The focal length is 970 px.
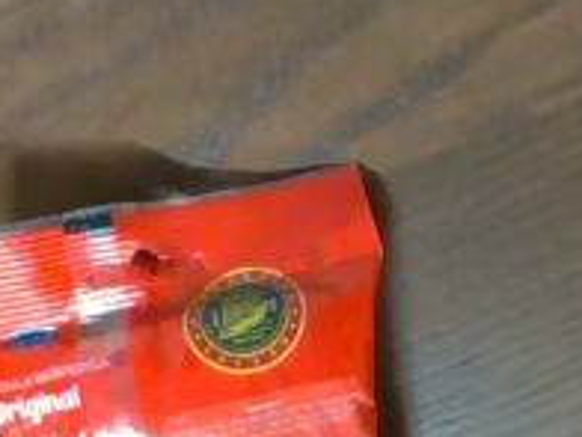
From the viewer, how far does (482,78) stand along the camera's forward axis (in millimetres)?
242

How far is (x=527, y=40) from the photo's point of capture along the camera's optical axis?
239 mm

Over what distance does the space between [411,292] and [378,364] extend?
0.020m

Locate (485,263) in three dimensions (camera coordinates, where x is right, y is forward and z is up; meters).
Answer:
(0.049, 0.242, -0.012)

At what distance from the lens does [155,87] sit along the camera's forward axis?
25.9 centimetres

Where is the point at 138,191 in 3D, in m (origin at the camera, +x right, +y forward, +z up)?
(-0.041, 0.261, 0.007)

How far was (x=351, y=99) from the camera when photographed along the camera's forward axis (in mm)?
248

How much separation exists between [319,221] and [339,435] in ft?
0.175

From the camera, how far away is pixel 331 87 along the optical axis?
249mm

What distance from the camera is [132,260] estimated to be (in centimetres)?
23.8

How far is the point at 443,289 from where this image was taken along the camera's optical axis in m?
0.245

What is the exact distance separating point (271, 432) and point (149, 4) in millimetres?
118

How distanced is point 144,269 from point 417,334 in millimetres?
71

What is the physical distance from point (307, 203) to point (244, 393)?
0.167ft

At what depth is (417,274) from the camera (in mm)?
246

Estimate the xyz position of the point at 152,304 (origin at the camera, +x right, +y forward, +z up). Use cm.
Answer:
(-3.4, 23.3, -2.1)

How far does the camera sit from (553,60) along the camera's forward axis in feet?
0.781

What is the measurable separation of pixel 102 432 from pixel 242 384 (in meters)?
0.035
